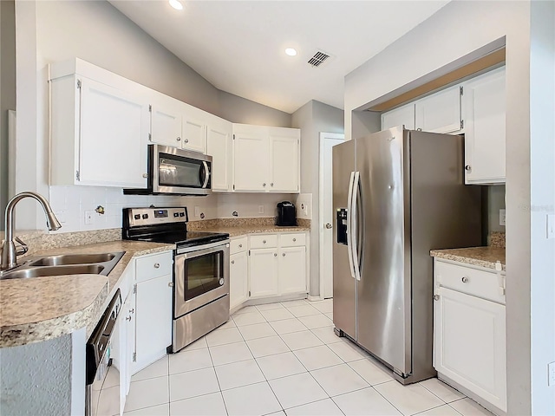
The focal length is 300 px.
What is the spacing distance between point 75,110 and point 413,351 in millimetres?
2787

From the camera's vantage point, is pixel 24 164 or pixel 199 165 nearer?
pixel 24 164

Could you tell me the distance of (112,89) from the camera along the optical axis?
2.18 metres

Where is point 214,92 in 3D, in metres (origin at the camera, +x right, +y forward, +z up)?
(-0.82, 3.91, 1.50)

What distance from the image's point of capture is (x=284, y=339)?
8.98 feet

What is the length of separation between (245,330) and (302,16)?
8.94ft

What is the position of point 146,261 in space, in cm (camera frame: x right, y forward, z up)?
(-94, 216, -38)

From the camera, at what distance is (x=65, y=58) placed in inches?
86.0

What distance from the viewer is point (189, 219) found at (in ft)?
11.1

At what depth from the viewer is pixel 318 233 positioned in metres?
3.85

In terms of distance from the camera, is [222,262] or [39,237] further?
[222,262]

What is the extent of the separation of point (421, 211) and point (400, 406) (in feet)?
4.03

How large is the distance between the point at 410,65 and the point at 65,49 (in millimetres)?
2539

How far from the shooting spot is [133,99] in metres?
2.34

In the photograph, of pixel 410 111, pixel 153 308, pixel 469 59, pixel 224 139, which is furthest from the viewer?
pixel 224 139

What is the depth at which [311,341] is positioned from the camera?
2.71m

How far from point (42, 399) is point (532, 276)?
78.0 inches

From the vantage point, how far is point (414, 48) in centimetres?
223

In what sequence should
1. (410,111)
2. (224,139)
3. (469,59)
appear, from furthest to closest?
(224,139) → (410,111) → (469,59)

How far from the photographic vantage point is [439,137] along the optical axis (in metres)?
2.14

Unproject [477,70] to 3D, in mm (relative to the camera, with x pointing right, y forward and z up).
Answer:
(1408, 2127, 968)

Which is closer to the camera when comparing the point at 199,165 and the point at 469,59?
the point at 469,59

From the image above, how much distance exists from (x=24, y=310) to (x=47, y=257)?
1379 mm
